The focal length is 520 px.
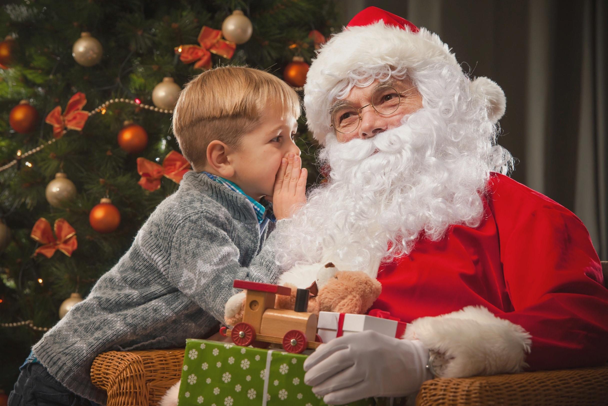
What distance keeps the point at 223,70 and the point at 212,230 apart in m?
0.66

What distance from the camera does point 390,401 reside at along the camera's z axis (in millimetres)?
1135

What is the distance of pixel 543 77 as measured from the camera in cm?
356

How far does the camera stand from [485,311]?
1.28 meters

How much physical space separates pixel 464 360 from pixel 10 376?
9.27 ft

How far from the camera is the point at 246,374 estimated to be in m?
1.13

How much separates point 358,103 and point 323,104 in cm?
18

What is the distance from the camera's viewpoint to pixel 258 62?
274 cm

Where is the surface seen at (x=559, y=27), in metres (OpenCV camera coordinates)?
(1.75, -1.20, 3.58)

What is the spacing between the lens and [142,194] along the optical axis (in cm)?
264

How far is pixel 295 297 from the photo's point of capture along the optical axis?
125 centimetres

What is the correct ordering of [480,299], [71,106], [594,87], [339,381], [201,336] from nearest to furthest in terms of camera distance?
[339,381]
[480,299]
[201,336]
[71,106]
[594,87]

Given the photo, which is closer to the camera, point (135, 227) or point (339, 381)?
point (339, 381)

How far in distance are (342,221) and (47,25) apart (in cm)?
213

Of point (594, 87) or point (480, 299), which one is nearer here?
point (480, 299)

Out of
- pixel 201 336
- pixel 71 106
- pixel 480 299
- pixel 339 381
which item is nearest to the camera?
pixel 339 381

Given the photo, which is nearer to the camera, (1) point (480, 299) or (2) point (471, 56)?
(1) point (480, 299)

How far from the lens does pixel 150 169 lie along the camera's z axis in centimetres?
259

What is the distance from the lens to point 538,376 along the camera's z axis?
3.70 feet

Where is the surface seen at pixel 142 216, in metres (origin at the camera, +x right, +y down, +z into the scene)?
(-0.82, 0.07, 2.66)

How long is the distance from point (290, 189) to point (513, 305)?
82 cm

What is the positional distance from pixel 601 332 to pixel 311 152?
1.99m

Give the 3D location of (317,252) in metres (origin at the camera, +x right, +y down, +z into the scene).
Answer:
(0.05, 0.17, 1.77)
